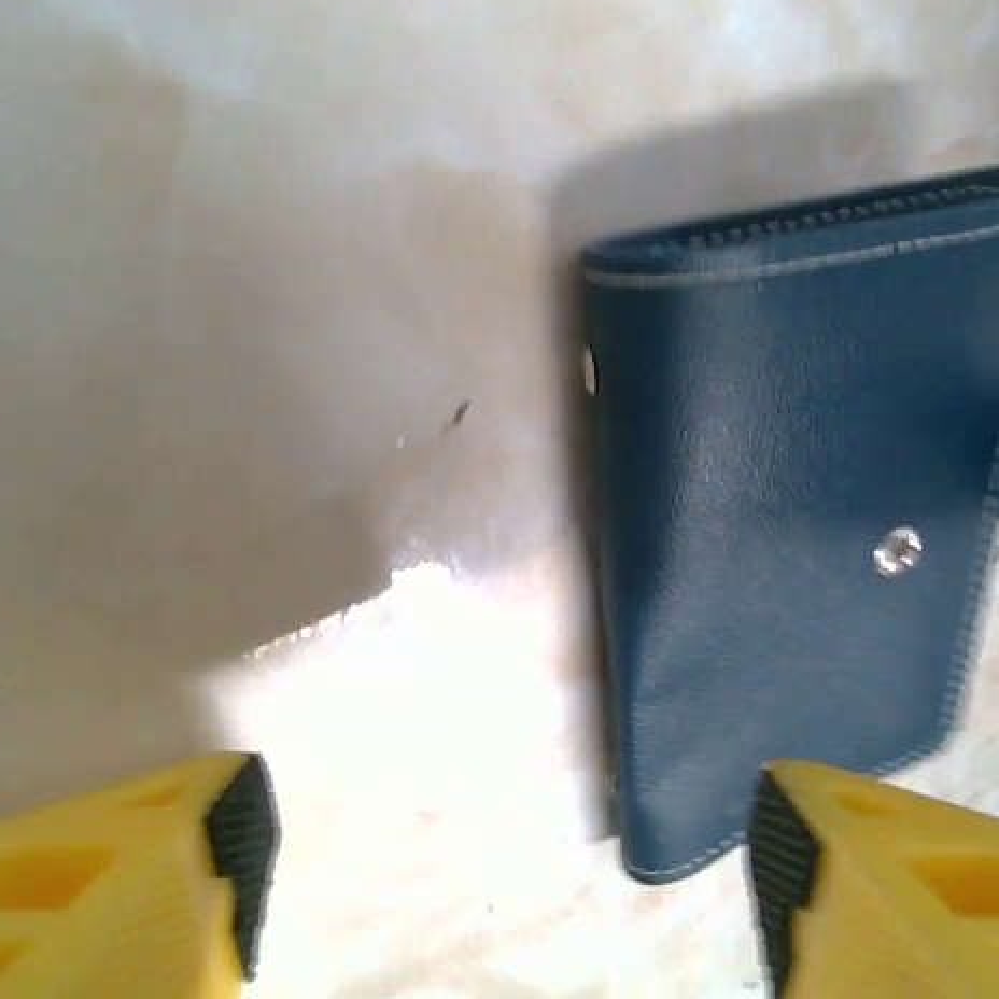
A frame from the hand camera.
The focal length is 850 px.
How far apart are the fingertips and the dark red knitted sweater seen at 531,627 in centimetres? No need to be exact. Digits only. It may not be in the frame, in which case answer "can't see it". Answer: can't see it
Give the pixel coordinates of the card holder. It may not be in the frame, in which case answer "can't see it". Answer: 808,483
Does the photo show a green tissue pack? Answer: no
